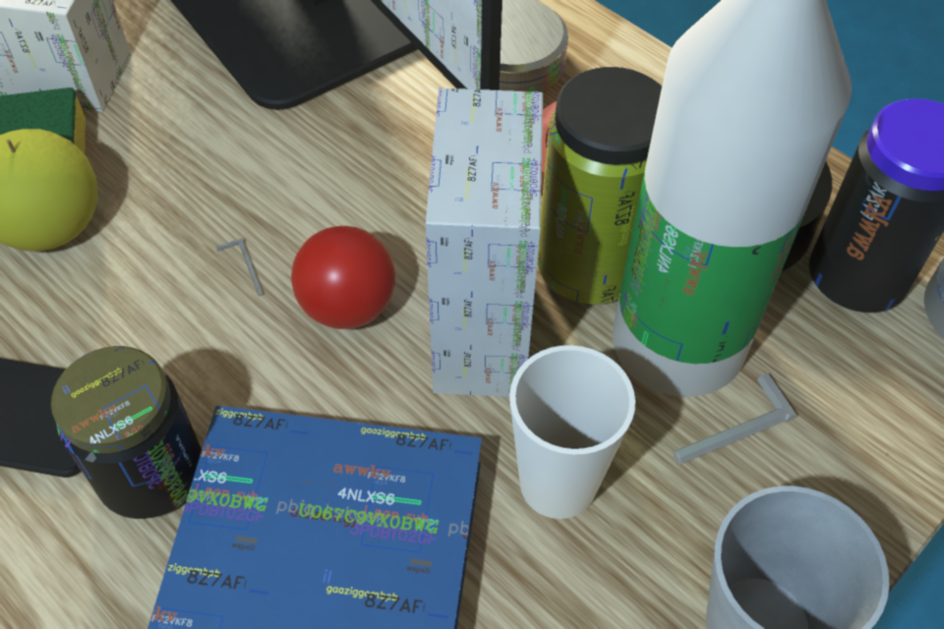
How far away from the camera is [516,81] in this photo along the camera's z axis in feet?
2.685

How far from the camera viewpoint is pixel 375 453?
2.068 feet

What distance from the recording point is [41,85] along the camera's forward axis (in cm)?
81.4

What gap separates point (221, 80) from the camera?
848 millimetres

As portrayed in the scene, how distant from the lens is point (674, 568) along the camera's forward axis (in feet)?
2.055

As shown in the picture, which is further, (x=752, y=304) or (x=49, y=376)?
(x=49, y=376)

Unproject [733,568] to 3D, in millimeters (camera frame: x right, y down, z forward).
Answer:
(144, 141, 602)

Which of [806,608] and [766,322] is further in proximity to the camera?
[766,322]

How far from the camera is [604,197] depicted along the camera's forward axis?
2.079 ft

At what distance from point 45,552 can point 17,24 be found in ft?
1.232

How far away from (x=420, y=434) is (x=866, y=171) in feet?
1.000

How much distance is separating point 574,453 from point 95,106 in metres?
0.489

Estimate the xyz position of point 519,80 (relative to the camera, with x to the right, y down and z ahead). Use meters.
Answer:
(0.036, -0.176, 0.818)

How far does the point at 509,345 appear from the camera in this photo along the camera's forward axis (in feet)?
2.097

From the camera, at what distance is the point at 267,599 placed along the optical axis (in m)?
0.581

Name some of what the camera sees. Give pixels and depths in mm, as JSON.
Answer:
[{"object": "jar", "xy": [594, 180], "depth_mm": 624}, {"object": "ball", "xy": [343, 277], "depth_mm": 667}]

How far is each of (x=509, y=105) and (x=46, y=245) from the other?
336 millimetres

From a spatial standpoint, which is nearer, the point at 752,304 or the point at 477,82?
the point at 752,304
